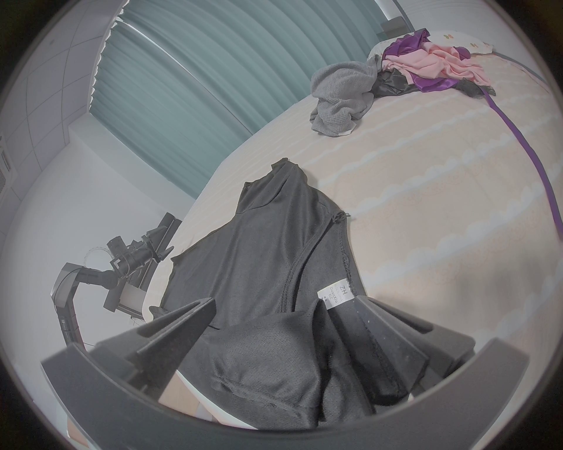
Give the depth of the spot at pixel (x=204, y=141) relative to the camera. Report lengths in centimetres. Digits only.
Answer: 164.8
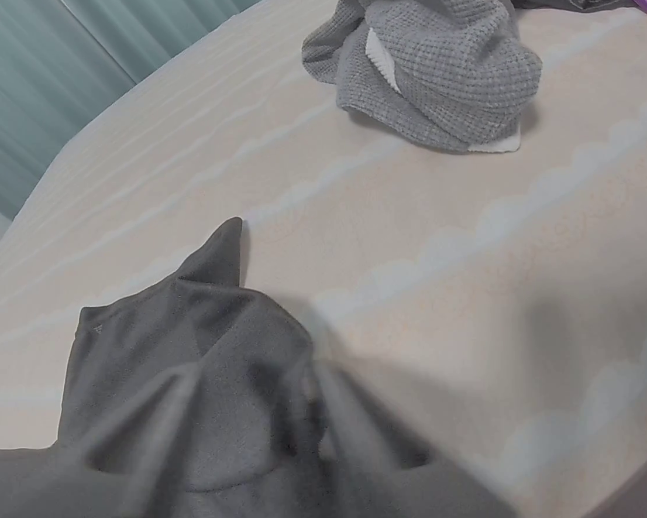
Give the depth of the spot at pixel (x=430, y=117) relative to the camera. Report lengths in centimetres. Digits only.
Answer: 13.9
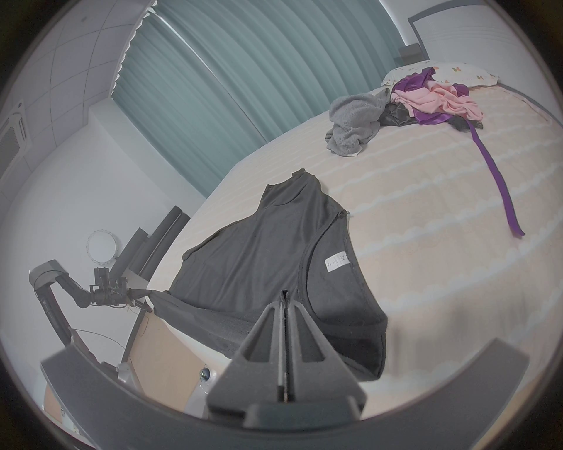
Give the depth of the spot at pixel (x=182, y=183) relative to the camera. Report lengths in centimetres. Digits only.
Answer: 236.6
